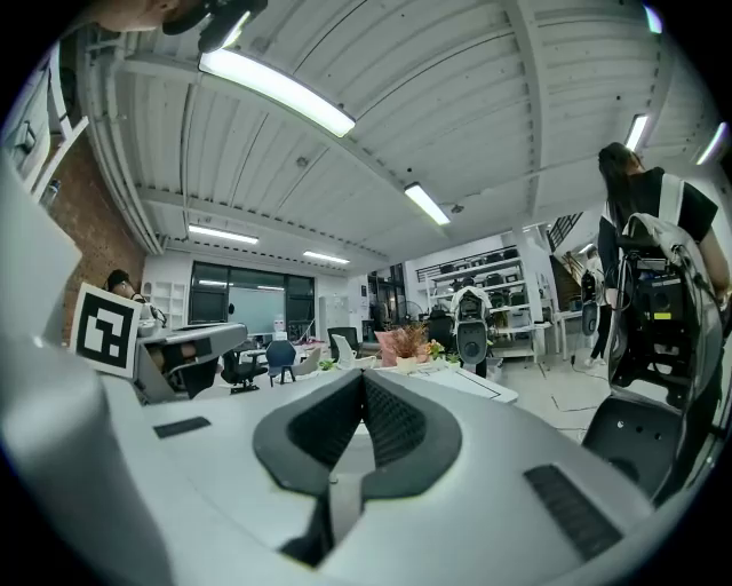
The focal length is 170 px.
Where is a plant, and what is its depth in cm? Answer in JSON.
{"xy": [407, 339], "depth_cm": 81.2}
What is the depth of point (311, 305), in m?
5.281
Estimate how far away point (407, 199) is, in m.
2.209
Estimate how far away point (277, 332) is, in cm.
393.7
